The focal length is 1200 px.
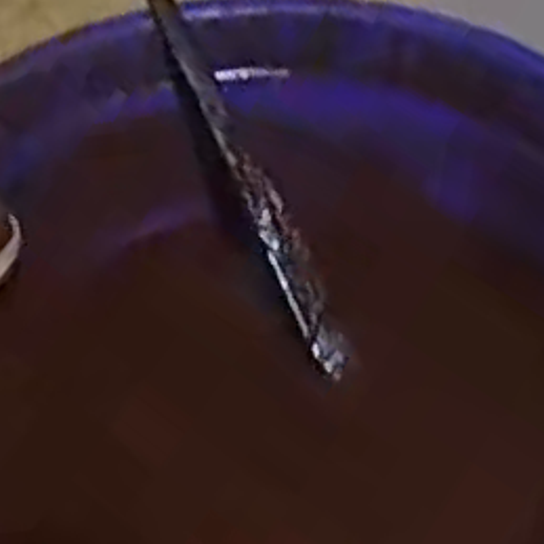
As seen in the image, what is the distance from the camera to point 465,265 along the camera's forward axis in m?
0.659

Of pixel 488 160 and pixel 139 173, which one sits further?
pixel 139 173

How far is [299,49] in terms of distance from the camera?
0.681 m

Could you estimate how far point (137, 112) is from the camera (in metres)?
0.709

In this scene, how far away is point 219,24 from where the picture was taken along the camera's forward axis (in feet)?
2.269

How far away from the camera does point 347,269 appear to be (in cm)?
68.2

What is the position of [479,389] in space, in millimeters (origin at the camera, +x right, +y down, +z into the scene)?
(113, 64, 650)

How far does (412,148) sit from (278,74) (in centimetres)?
8.9

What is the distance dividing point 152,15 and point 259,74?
72mm

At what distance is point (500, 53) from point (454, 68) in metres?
0.026

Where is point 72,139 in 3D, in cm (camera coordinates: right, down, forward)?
(-11.6, -7.7, 69.1)

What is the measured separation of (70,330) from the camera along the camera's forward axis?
0.740 m

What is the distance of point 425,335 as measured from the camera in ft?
2.184

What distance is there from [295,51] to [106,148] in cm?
12.6

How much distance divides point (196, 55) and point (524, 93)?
0.620ft

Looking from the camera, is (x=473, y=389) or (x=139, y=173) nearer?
(x=473, y=389)

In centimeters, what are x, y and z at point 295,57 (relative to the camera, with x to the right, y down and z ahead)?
(1.3, -12.3, 68.2)

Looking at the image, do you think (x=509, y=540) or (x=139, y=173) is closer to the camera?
(x=509, y=540)

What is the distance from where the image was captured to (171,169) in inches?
28.95

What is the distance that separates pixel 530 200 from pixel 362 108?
0.350 ft

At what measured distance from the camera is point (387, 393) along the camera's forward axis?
675 millimetres
